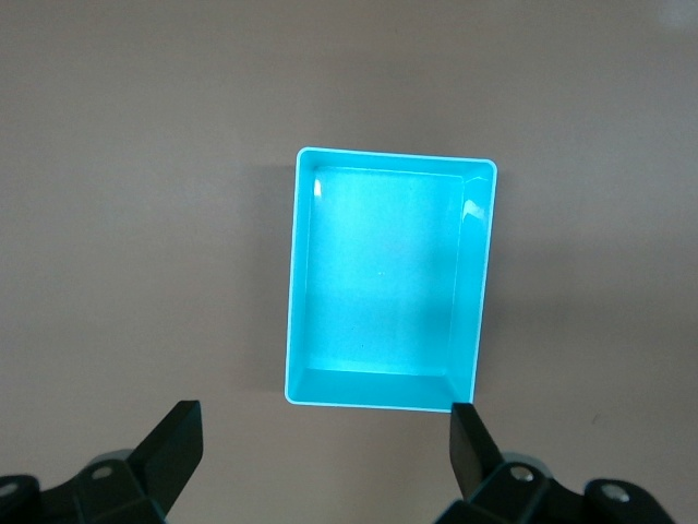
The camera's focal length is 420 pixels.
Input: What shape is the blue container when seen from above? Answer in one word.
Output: Rectangular
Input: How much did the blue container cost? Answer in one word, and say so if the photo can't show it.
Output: Unknown
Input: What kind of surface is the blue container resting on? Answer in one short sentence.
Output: It is resting on a plain, smooth, greyish-brown surface.
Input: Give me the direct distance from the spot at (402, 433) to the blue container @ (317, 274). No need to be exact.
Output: 28 cm
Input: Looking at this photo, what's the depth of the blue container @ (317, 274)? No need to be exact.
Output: 62 cm
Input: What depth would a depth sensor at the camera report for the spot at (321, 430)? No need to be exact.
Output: 65 cm
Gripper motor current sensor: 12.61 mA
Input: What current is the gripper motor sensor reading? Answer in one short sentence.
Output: The gripper motor current sensor reads 12.61 mA.
